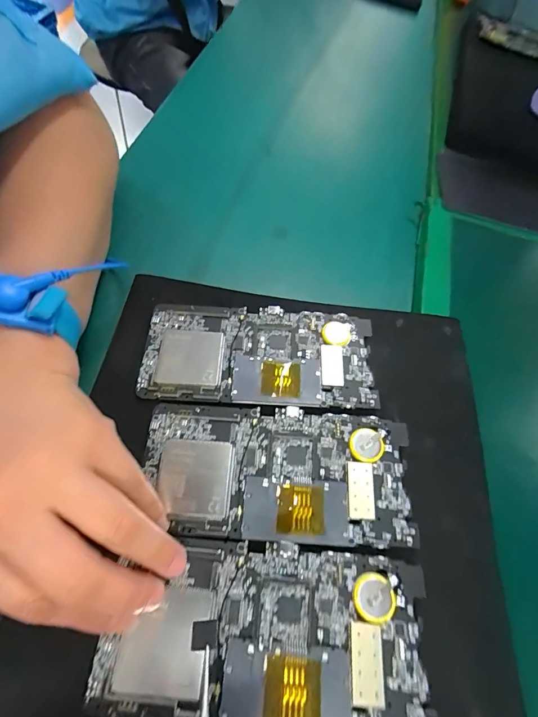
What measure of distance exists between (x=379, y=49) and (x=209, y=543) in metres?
0.496

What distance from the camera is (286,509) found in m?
0.196

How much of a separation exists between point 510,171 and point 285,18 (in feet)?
1.497

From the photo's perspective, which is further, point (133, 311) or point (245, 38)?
point (245, 38)

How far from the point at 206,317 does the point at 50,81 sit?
16.1 cm

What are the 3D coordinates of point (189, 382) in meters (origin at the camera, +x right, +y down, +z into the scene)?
(-0.051, 0.015, 0.227)

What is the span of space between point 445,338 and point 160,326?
205 mm

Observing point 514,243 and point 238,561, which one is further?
point 514,243

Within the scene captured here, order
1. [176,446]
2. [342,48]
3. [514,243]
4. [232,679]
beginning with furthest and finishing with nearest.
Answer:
[342,48] → [514,243] → [176,446] → [232,679]

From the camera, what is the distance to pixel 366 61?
0.416 metres

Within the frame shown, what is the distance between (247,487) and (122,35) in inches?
35.53

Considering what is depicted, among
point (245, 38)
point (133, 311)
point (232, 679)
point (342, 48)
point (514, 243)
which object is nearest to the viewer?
point (232, 679)

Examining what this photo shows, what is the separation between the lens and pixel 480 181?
37.5 centimetres

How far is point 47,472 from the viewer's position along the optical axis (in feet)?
0.468

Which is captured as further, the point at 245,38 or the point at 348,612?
the point at 245,38

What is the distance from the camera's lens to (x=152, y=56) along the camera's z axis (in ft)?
2.341

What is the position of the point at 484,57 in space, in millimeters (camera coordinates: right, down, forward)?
(244, -341, 402)

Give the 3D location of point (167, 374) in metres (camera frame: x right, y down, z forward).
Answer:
(-0.065, 0.010, 0.229)

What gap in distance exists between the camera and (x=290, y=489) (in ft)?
0.658

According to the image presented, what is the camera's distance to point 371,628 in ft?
0.555

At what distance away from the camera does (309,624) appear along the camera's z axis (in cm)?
17.3

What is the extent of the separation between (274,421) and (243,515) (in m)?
0.057

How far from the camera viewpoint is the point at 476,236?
0.355 metres
